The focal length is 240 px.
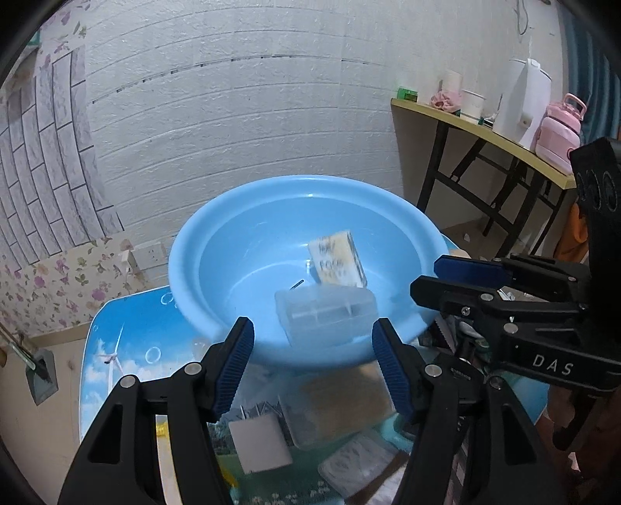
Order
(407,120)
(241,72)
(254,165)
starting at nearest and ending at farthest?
(241,72) < (254,165) < (407,120)

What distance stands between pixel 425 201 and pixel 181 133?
2.752 ft

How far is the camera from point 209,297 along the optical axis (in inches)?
7.59

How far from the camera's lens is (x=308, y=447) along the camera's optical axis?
0.147 m

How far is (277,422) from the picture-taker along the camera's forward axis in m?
0.146

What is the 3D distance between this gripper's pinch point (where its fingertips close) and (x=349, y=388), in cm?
9.3

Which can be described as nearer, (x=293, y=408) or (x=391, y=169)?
(x=293, y=408)

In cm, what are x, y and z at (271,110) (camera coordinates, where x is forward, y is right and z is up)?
(52.9, -10.4, 39.0)

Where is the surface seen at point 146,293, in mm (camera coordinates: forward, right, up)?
(264, -222, -45)

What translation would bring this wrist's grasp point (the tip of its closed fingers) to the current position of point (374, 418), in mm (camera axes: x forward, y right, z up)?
(34, 53, -99)

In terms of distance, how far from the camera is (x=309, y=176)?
0.301 meters

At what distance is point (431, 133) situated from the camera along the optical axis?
2.484 feet

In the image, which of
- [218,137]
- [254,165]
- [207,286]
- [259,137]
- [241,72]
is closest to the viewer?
[207,286]

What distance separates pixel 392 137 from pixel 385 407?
0.807 m

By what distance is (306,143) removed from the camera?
2.067 feet

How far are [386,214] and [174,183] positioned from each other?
0.558 meters

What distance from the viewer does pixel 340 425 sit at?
161 millimetres

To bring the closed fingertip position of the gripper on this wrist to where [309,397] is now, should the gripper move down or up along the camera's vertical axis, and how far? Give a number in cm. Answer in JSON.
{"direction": "down", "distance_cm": 8.0}

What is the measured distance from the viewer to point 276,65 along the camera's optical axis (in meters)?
0.446

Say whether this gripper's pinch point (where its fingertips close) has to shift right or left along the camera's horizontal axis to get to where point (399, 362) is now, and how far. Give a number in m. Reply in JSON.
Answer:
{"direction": "right", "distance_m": 0.033}

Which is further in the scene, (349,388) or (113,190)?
(113,190)

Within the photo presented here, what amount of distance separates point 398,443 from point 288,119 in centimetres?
69.1

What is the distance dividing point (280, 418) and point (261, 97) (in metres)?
0.644

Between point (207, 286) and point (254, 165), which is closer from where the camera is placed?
point (207, 286)

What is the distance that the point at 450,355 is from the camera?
18.6 centimetres

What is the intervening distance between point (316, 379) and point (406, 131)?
33.16 inches

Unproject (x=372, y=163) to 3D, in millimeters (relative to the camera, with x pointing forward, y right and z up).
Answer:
(763, 209, 334)
